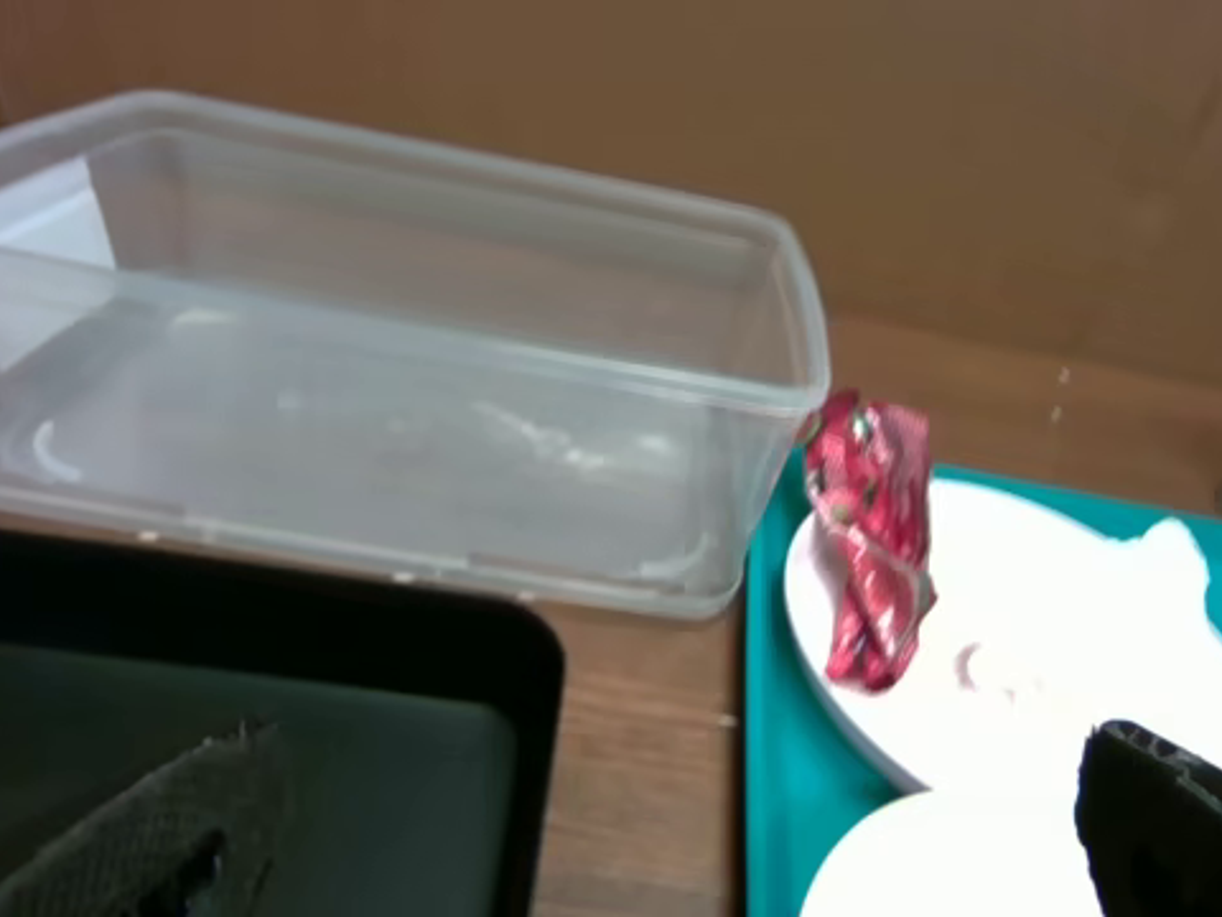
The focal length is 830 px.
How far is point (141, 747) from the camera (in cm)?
23.1
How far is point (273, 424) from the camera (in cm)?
27.6
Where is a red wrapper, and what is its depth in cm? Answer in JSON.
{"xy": [869, 434], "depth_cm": 35.1}
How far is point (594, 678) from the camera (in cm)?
29.0
